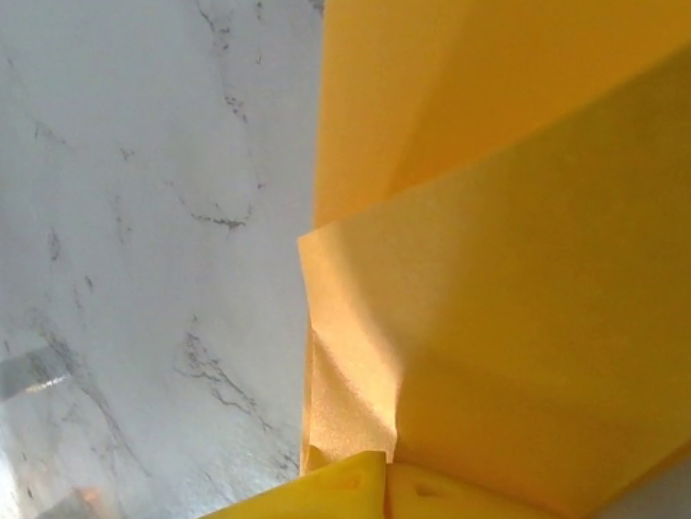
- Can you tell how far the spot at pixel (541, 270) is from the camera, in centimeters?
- Depth: 6.0 cm.
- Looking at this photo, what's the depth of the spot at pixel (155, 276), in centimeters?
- Around 14.0 cm.
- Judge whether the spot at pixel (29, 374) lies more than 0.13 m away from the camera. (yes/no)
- Yes
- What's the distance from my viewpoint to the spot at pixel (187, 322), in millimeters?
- 133 mm, roughly.
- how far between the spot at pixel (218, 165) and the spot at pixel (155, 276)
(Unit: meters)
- Straight line: 0.044 m.
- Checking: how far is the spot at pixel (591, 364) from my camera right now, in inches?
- Close to 2.3 in.
